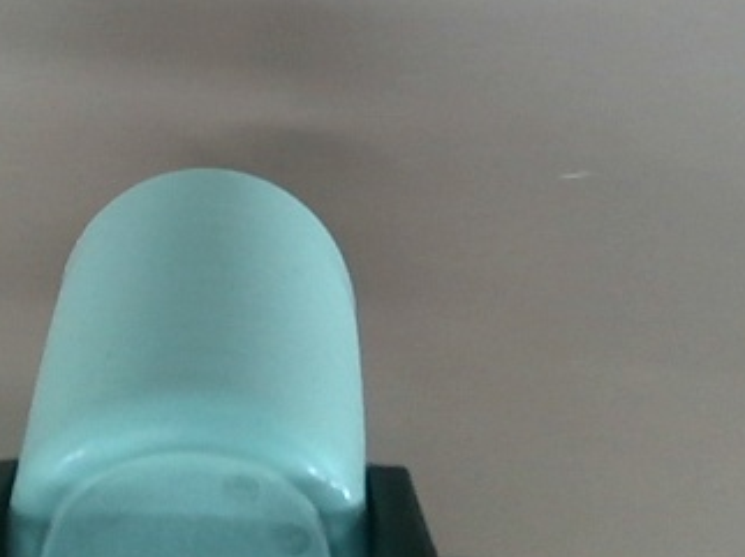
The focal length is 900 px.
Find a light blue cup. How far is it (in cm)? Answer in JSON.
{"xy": [188, 502], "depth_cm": 12.9}
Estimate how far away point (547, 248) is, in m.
0.347
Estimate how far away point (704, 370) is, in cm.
36.4
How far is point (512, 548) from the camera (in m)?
0.387
